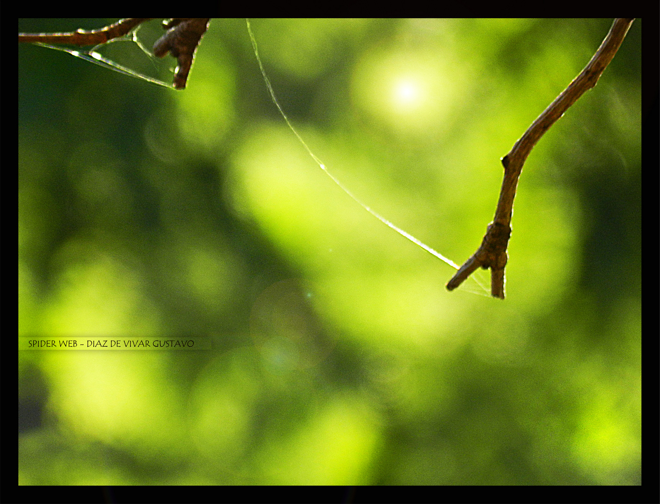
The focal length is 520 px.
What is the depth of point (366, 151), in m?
0.14
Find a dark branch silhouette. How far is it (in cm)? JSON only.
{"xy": [168, 43], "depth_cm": 8.5}
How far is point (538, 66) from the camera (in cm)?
13.1
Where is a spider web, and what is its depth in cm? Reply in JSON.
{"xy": [467, 284], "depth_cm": 11.3}
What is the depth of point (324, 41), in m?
0.15
